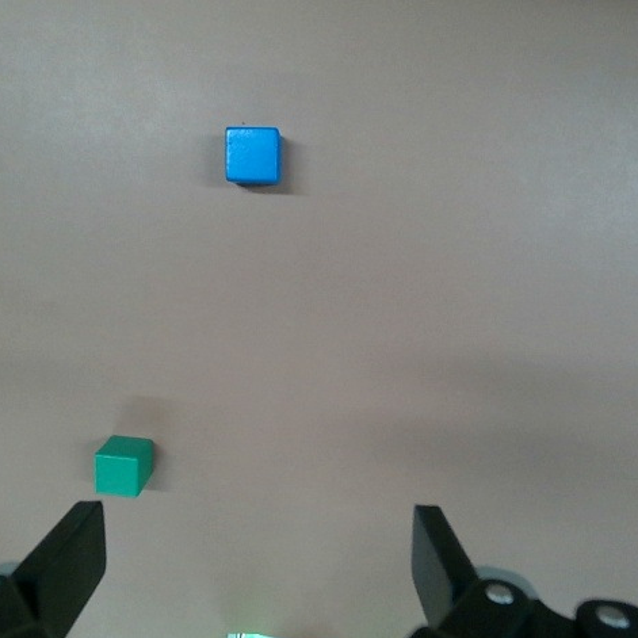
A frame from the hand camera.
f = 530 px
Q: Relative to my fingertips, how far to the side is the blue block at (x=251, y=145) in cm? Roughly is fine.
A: Left by 3 centimeters
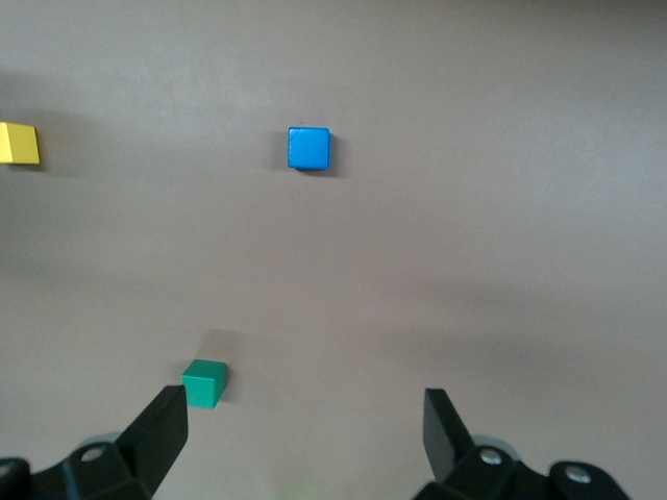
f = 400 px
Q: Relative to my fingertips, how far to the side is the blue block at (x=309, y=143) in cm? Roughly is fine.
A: Left by 2 centimeters
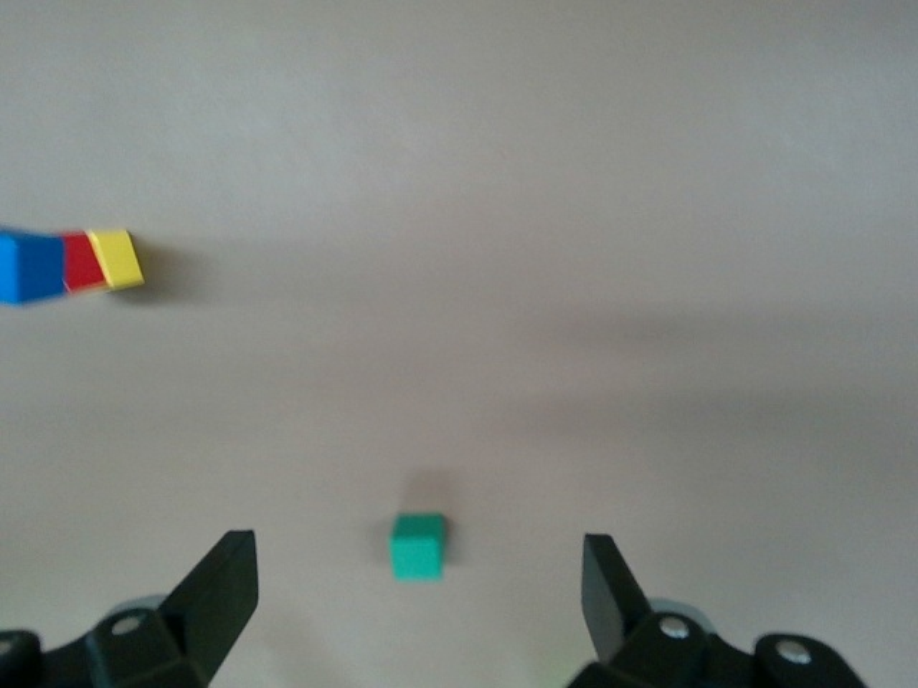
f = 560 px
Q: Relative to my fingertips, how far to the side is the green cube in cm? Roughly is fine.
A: Left by 3 centimeters
